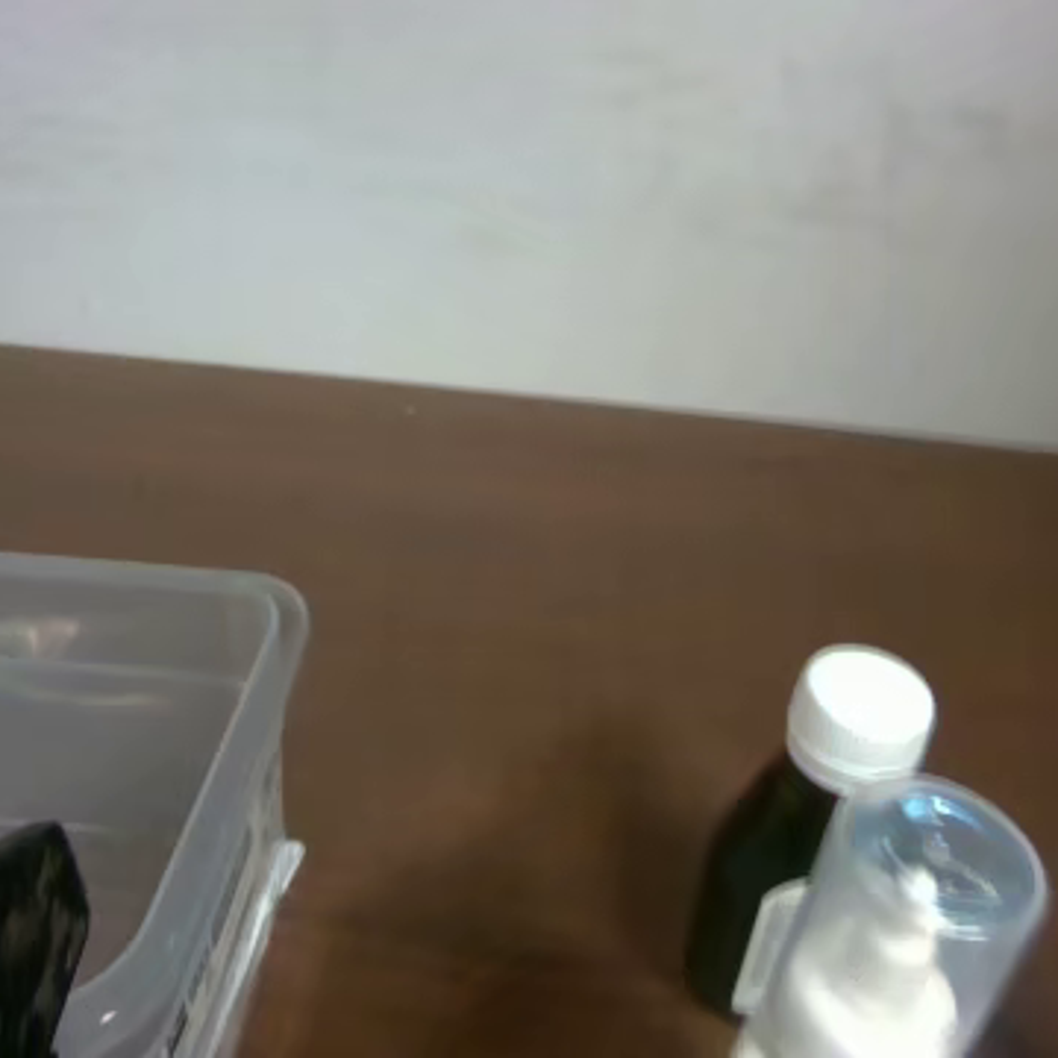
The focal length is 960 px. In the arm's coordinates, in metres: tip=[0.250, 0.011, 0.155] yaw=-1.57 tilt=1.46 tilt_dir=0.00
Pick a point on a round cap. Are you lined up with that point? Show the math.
Round cap: pixel (859, 724)
Going straight down, the gripper lands: below the image
Offset right in the image ≈ 0.073 m
Offset up in the image ≈ 0.095 m
Image right, in the arm's axes = (cos(yaw), sin(yaw)) = (cos(-1.57), sin(-1.57)) = (0.001, -1.000)
Image up, in the arm's axes = (-sin(yaw), cos(yaw)) = (1.000, 0.001)
Move = offset right × image right + offset up × image up = 0.073 × (0.001, -1.000) + 0.095 × (1.000, 0.001) = (0.095, -0.073) m
New position = tip + move = (0.250, 0.011) + (0.095, -0.073) = (0.345, -0.062) m
Distance to move = √(0.095² + (-0.073)²) = 0.120 m
Lined up (within 0.02 m)? 0.120 ≥ 0.02, so no
